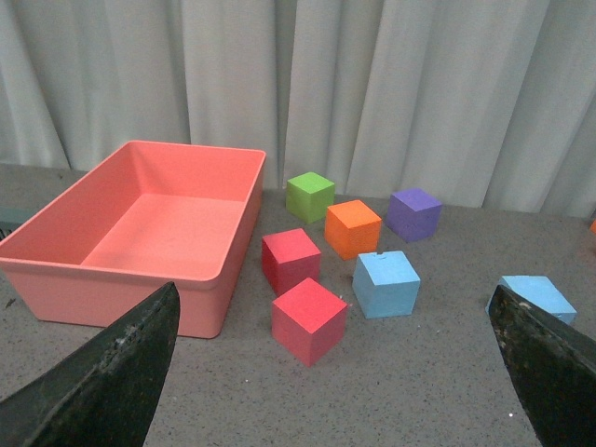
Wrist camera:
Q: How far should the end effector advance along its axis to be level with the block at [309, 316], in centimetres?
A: 21.3 cm more.
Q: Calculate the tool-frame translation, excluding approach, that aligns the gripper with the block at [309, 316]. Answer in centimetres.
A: The gripper should go 0.3 cm right and 20.7 cm down.
